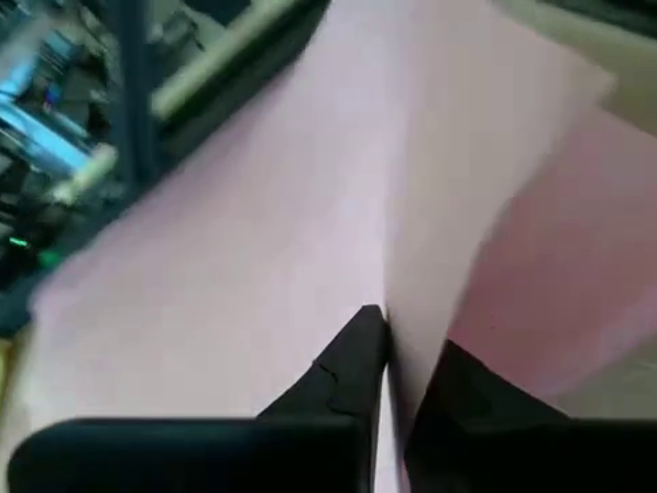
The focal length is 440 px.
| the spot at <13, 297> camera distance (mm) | 300 |
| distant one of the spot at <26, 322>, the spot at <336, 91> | spot at <26, 322> |
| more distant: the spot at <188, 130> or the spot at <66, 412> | spot at <188, 130> |
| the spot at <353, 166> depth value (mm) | 198 |
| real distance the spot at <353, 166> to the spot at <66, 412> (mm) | 185 |
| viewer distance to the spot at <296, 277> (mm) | 183 |
